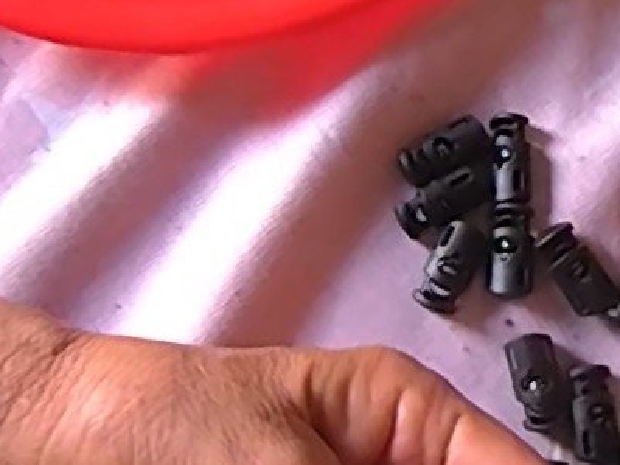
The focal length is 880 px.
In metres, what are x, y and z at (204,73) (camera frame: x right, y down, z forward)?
(-0.032, -0.050, 0.275)

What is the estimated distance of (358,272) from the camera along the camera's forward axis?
26.9 cm

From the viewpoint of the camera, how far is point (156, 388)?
199mm

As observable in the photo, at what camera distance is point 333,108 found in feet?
0.871

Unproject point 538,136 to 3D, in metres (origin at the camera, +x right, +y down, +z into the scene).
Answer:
(0.071, -0.030, 0.265)

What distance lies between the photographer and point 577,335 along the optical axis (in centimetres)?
26.2

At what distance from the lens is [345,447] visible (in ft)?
0.678

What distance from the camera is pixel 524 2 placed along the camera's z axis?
0.266 m

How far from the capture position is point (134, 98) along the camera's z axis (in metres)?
0.280

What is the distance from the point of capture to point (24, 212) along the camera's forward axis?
0.277m

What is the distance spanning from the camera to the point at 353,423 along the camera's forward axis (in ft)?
0.677

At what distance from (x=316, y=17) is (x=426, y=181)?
2.30 inches

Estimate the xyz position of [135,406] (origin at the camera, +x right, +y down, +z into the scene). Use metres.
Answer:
(-0.036, 0.037, 0.197)

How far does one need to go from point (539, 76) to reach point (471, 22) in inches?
1.09
